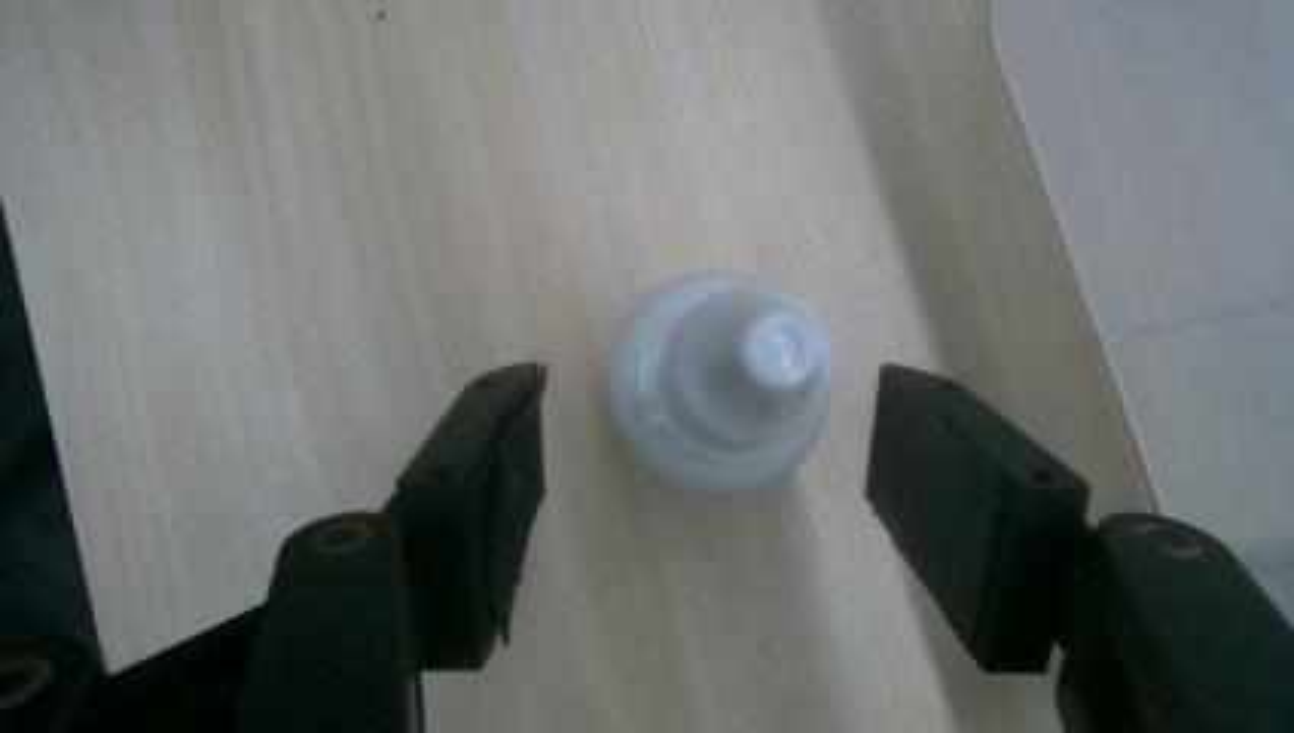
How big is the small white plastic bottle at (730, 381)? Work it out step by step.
Actual size ~ 4.6 cm
Edges: (608, 381), (831, 381)
Size in the image = 831 - 608 = 223 px
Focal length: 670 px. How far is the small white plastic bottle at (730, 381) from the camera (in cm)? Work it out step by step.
Distance = focal length * actual size / size in the image = 670 * 4.6 / 223 = 13.8 cm
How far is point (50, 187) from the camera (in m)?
0.138
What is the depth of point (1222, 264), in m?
0.142
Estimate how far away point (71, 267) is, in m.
0.137
